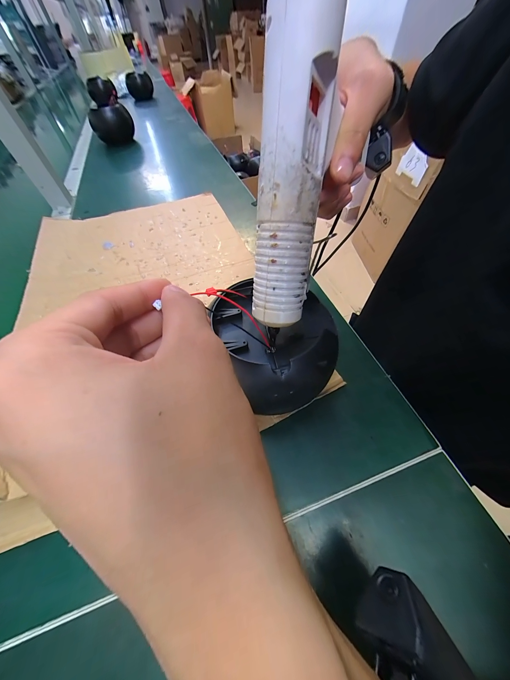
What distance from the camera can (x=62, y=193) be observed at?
0.493 m

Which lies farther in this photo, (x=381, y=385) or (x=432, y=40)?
(x=432, y=40)

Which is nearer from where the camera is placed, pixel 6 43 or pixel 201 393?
pixel 201 393

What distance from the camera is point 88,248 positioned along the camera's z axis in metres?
0.400

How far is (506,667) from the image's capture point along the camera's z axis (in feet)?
0.481

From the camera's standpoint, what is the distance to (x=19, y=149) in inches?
17.08

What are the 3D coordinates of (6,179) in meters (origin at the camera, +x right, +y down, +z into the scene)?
(-1.171, -0.758, 1.058)

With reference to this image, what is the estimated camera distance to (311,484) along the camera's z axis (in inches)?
8.07

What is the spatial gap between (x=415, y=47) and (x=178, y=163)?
57.34 inches

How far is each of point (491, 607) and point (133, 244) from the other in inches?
23.11

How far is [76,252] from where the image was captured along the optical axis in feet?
1.287

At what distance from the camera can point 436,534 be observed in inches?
7.19

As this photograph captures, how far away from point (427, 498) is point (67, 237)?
63.6 cm

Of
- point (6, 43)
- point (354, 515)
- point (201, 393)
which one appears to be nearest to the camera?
point (201, 393)

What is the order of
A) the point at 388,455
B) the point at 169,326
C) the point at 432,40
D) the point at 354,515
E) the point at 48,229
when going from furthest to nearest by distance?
the point at 432,40 > the point at 48,229 > the point at 388,455 > the point at 354,515 > the point at 169,326

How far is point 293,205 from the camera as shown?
0.429 ft

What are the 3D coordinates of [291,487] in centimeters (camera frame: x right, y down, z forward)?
(3.3, 13.3, 20.3)

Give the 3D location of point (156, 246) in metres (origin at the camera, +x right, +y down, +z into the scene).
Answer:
(-0.177, -0.168, 0.403)

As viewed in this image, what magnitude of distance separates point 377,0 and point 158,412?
1.779 m

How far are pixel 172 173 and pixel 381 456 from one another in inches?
30.03

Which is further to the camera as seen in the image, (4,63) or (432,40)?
(4,63)

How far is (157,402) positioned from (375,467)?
227 mm

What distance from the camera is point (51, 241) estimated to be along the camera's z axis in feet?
1.330
